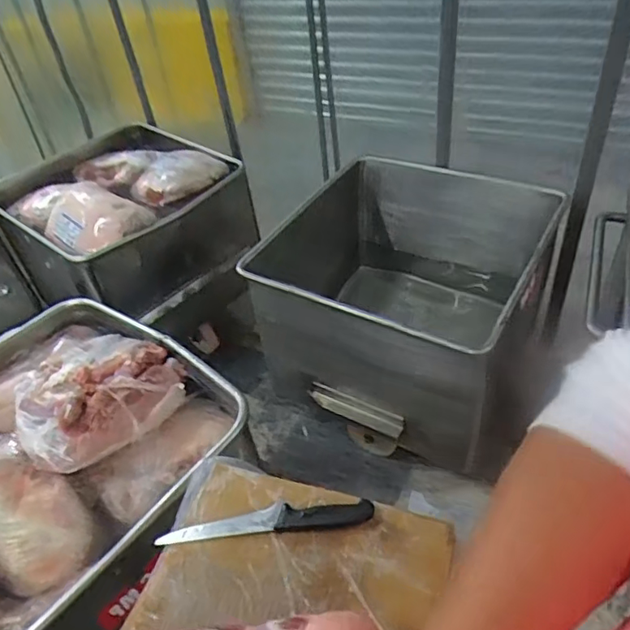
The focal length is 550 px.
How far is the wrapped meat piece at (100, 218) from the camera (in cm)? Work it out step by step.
Endpoints: (64, 192), (146, 228)
True span ≈ 25.7 cm
Span in the image = √((146 - 64)² + (228 - 192)²) = 90 px
Depth = focal length · true span / span in the image = 550 · 25.7 / 90 = 157.1 cm
